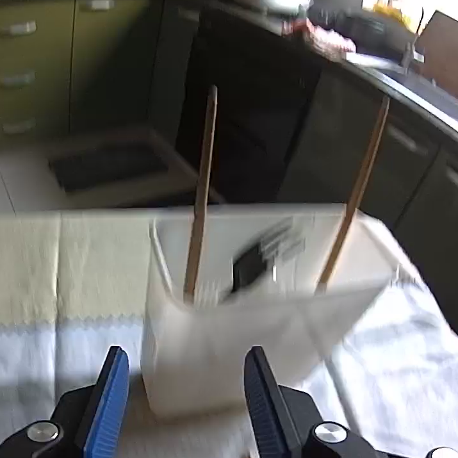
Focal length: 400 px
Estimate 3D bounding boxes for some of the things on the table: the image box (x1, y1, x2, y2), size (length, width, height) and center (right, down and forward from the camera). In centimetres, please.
1. white plastic bin: [142, 206, 416, 417]; [15.7, 6.8, 15.8]; [1.6, 6.9, 26.6] cm

